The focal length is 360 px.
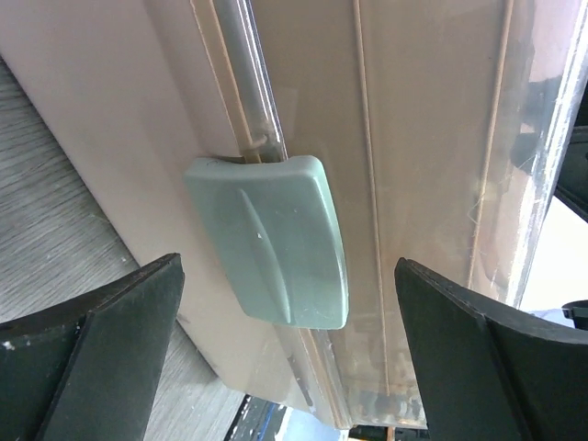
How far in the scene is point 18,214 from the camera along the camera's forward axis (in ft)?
0.52

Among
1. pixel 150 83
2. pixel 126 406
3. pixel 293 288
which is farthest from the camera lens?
pixel 293 288

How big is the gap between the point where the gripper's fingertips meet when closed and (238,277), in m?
0.03

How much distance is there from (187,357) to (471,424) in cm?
23.3

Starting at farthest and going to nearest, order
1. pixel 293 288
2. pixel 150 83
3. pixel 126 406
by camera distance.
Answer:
pixel 293 288 → pixel 150 83 → pixel 126 406

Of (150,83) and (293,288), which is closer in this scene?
(150,83)

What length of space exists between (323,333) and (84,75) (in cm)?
16.3

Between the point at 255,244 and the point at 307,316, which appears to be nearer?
the point at 255,244

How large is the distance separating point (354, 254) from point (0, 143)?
0.16 metres

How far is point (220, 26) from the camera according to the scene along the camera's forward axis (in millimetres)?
101

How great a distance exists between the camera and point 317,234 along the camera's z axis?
5.10 inches

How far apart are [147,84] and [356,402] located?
24.0 cm

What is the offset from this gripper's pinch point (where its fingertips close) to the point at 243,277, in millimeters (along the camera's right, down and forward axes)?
(-20, 7, 8)

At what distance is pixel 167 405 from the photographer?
0.25 meters

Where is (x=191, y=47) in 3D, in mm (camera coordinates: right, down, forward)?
(-31, -52, 107)

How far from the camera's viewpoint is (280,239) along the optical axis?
0.13m

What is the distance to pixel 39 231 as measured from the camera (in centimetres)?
16.7

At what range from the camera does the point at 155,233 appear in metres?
0.18

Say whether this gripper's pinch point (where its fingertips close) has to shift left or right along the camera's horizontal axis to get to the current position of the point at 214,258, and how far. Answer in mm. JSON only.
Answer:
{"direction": "left", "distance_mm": 37}

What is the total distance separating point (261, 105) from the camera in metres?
0.11

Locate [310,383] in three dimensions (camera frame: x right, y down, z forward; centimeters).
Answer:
(1.1, 10.5, 23.3)

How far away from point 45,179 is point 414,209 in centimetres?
16.9

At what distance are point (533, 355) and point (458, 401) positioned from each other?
36mm

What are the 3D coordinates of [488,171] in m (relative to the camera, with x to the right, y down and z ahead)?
(0.067, -0.018, 0.124)

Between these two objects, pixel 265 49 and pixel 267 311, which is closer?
pixel 265 49

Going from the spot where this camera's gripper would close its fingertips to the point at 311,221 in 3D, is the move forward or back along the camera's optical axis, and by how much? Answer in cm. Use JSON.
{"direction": "back", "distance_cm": 2.3}

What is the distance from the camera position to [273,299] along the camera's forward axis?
16.0cm
